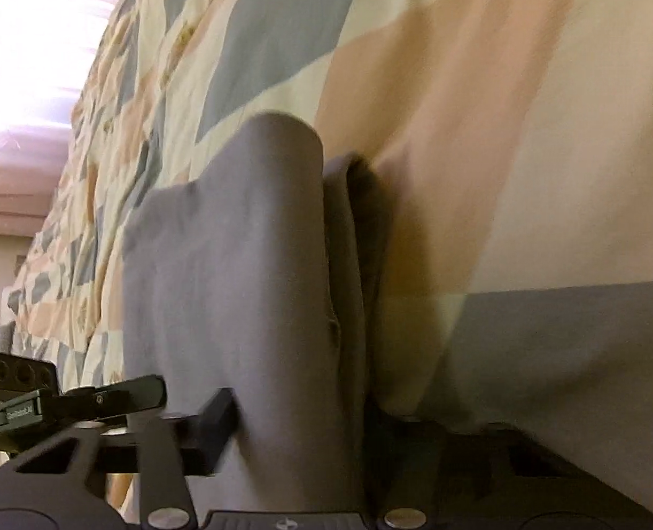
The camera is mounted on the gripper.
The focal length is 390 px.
<question>Please report the distance between the lens and pixel (452, 110).
(A) 5.6 cm
(B) 22.7 cm
(C) 45.5 cm
(D) 11.3 cm</question>
<answer>D</answer>
<question>From where the camera stands, is pixel (77, 91) or pixel (528, 115) closer?
(A) pixel (77, 91)
(B) pixel (528, 115)</question>
<answer>B</answer>
<question>Note to self: check how much farther pixel (57, 86) is from the camera than pixel (567, 45).
(A) 142.1 cm
(B) 267.2 cm</question>
<answer>A</answer>
<question>Let me check the distance from pixel (528, 115) to pixel (448, 180).
(A) 1.7 cm
(B) 3.1 cm</question>
<answer>B</answer>
<question>Tell me the distance between pixel (567, 45) and pixel (77, 91).
(A) 386.0 cm
(B) 213.6 cm</question>
<answer>B</answer>
<question>For the log: distance between pixel (452, 110) and pixel (57, 86)?
(A) 101.9 cm
(B) 209.9 cm</question>
<answer>B</answer>
<question>Find the distance between pixel (42, 219) and the camera.
(A) 199.0 cm
(B) 91.4 cm</question>
<answer>A</answer>
<question>How far does pixel (448, 180) lie from the point of view of this shot?
(A) 19.6 cm
(B) 11.0 cm
(C) 3.4 cm
(D) 6.1 cm</question>
<answer>B</answer>
